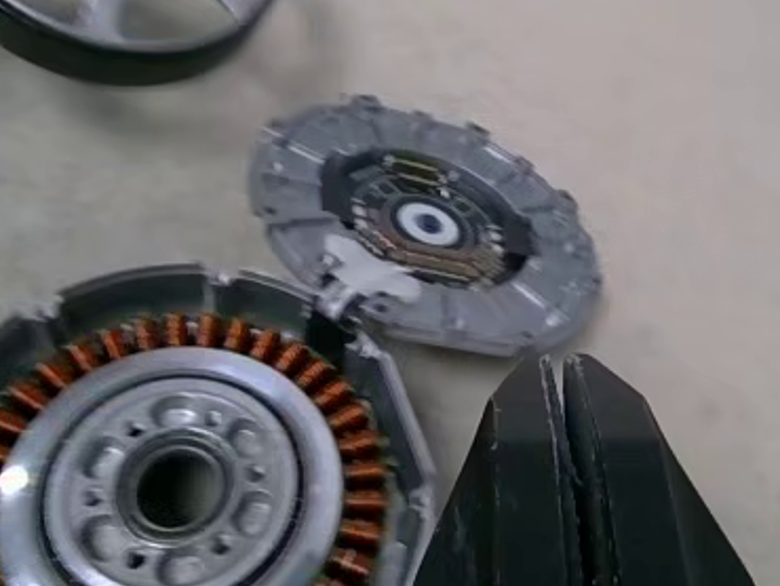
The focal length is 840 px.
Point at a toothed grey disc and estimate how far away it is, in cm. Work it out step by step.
Pixel: (420, 188)
Opposite edges: (251, 180), (598, 276)
Span in the image = √((598 - 251)² + (276 - 180)²) = 360 px
Physical span ≈ 7.9 cm
Depth = focal length · physical span / span in the image = 840 · 7.9 / 360 = 18.4 cm
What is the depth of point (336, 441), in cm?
14.2
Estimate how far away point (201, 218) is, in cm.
18.2
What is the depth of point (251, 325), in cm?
15.4
